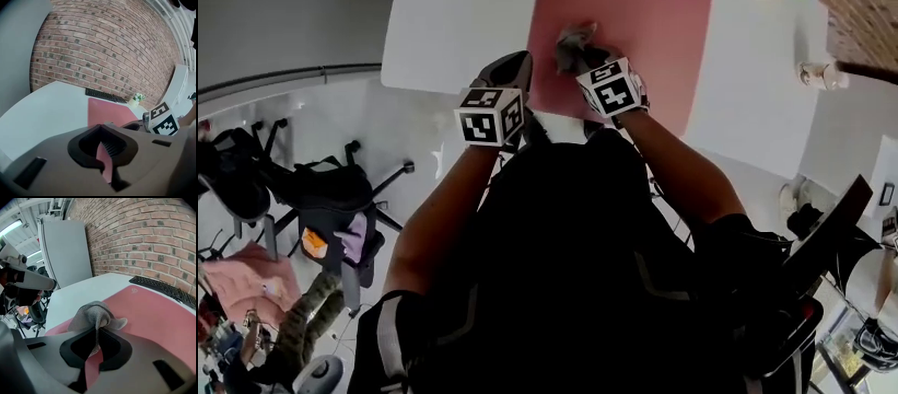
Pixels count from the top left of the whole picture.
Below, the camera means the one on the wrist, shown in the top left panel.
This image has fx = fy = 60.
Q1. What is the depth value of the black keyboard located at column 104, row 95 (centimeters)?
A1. Estimated at 52.0 centimeters.

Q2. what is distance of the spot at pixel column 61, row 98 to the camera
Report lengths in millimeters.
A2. Looks like 302 millimeters.

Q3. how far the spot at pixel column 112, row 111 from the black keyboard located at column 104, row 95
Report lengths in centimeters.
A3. ~18.3 centimeters

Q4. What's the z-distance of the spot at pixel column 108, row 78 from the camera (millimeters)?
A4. Roughly 570 millimeters.

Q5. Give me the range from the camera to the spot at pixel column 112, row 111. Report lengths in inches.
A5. The depth is 14.9 inches.

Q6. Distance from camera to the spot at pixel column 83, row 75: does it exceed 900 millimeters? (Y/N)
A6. N

